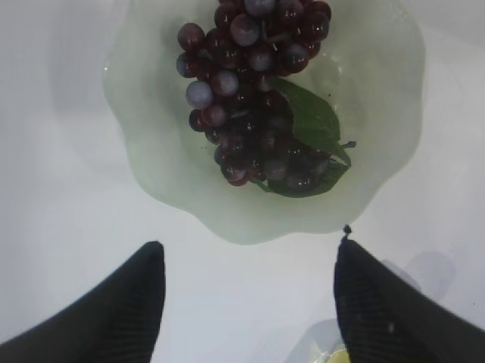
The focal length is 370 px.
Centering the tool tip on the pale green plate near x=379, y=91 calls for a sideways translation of 0.101 m to the right.
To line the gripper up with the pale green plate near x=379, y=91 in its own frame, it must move 0.025 m up.
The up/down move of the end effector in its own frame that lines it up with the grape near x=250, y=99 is 0.026 m up.
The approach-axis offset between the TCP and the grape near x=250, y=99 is 0.153 m.
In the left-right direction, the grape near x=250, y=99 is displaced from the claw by 0.002 m to the right.
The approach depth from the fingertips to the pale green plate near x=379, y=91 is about 0.190 m.
